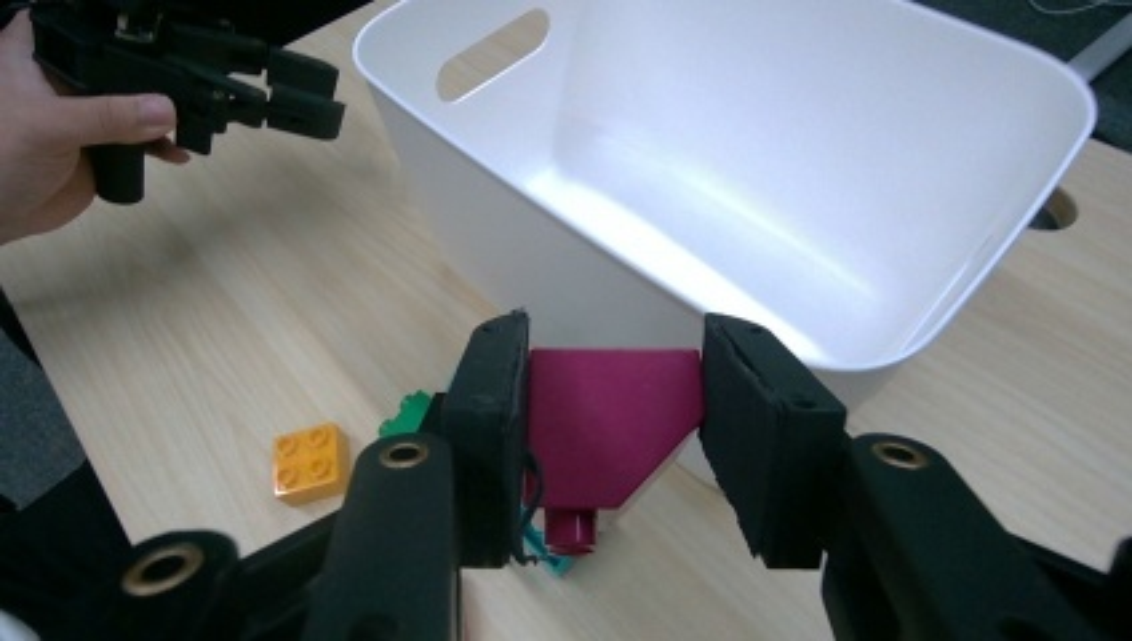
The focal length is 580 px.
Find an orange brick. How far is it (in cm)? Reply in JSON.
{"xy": [313, 450], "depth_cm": 28.7}
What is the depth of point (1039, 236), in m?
0.354
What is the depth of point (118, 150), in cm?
32.0
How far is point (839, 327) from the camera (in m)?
0.322
